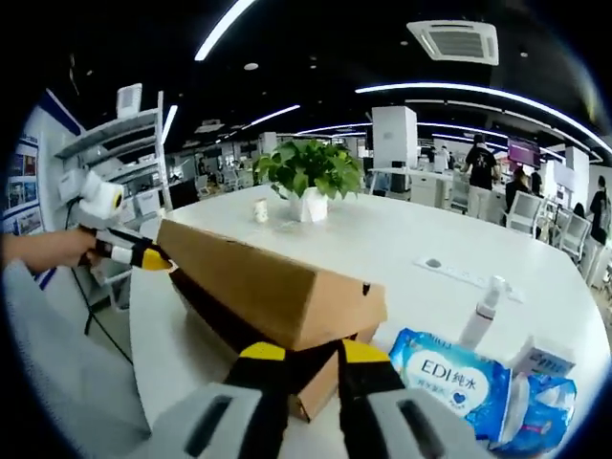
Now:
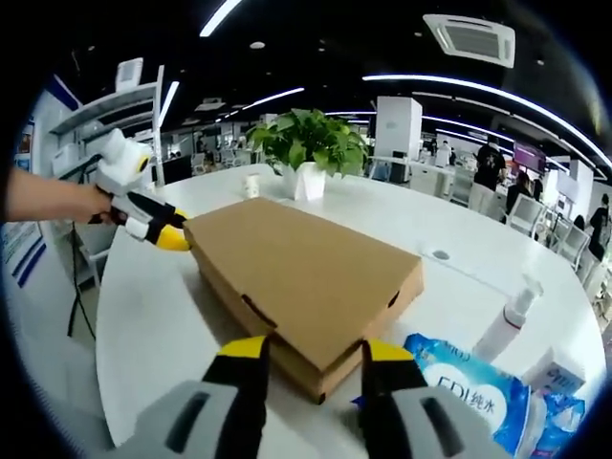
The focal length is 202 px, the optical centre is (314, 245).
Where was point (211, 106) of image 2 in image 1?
[211, 128]
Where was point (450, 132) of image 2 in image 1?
[446, 136]
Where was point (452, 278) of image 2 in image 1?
[443, 283]
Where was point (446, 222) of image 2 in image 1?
[440, 231]
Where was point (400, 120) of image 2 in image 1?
[396, 129]
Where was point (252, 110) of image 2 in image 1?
[251, 130]
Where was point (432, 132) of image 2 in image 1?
[429, 137]
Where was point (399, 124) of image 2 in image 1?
[395, 134]
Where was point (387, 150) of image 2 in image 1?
[386, 161]
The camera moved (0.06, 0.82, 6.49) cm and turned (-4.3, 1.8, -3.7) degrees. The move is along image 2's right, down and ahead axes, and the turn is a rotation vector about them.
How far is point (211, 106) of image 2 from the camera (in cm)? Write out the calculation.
Match in image 1: (211, 128)
Lens distortion: too large to triangulate
Depth ≈ 424.9 cm
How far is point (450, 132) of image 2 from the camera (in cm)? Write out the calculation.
Match in image 1: (446, 136)
Lens distortion: too large to triangulate
Depth ≈ 457.8 cm
